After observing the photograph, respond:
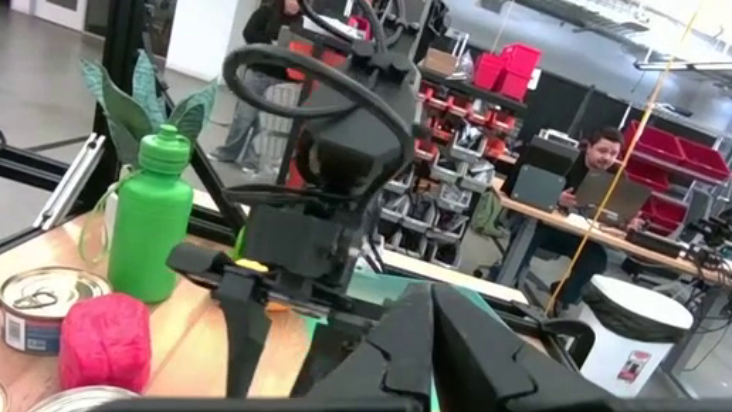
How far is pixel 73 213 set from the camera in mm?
656

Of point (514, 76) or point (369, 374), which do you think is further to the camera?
point (514, 76)

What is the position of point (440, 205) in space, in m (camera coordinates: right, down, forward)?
(0.381, -0.002, 2.330)

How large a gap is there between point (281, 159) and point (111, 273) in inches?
94.20

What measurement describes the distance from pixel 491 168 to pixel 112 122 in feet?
6.504

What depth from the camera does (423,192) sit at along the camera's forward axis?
2.361 m

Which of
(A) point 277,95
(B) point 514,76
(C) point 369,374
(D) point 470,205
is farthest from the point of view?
(A) point 277,95

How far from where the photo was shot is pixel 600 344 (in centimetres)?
195.2

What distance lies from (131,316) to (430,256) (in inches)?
83.43

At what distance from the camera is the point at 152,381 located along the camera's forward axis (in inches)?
16.31

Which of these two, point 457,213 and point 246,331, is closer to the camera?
point 246,331

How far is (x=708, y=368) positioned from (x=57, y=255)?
3633 mm

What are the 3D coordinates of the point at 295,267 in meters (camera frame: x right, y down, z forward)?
(-0.040, 0.036, 0.266)

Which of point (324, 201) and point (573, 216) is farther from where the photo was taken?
point (573, 216)

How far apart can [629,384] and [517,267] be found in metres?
0.854

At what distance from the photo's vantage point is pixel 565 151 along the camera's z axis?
2216 millimetres

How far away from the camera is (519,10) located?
4.676 meters

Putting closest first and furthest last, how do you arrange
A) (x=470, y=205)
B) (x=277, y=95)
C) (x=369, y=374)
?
1. (x=369, y=374)
2. (x=470, y=205)
3. (x=277, y=95)

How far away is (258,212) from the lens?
273 millimetres

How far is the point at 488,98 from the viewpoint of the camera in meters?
2.181

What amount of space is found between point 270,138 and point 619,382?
2282 millimetres

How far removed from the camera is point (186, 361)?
17.74 inches

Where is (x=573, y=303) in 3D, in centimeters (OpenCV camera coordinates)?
(111.6, 52.2, 239.6)
